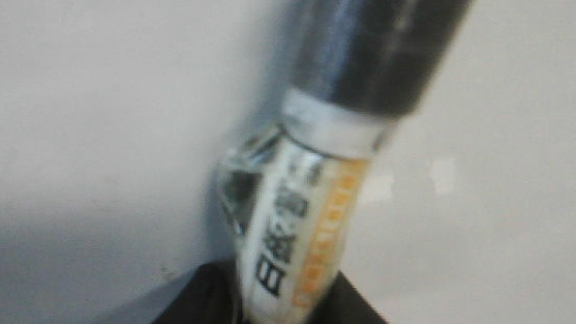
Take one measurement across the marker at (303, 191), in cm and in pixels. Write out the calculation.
Real span ~ 2.7 cm
Edge pixels: (227, 156), (351, 213)
Apparent span = sqrt((351 - 227)**2 + (213 - 156)**2) = 136 px
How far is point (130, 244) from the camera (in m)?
0.112
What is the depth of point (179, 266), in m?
0.119
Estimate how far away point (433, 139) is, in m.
0.114
